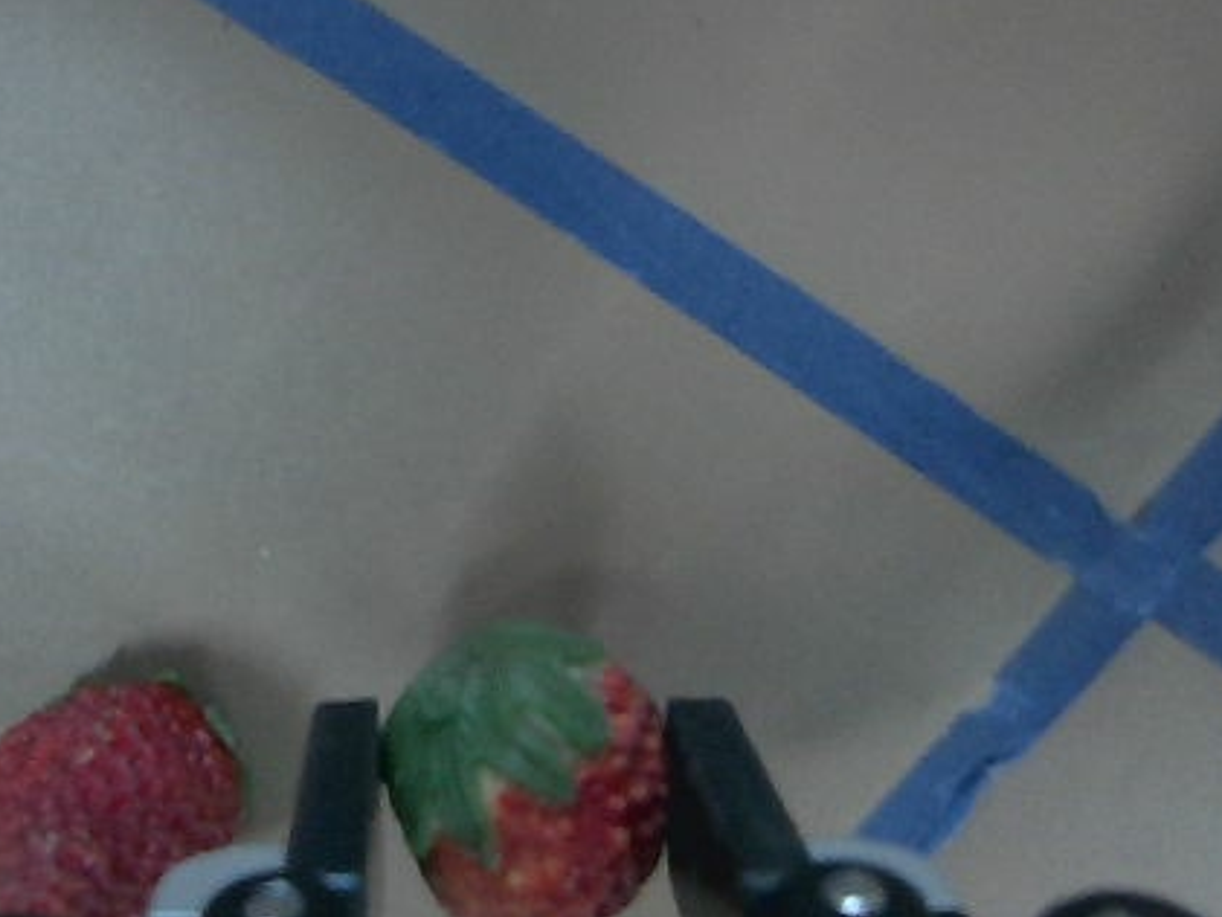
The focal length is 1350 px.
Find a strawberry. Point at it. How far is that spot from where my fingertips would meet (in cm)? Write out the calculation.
Where the fingertips would meet: pixel (524, 785), depth ≈ 16.0 cm
Strawberry: pixel (523, 744), depth ≈ 13.5 cm
Forward = object depth − fingertip depth = 13.5 − 16.0 = -2.5 cm
Right of the fingertips ≈ -0.2 cm
Down from the fingertips ≈ -1.3 cm
Distance = √(forward² + right² + down²) = √((-2.5)² + (-0.2)² + (-1.3)²) = 2.8 cm
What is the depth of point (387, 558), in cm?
16.6
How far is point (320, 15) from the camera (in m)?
0.152
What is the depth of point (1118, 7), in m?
0.144
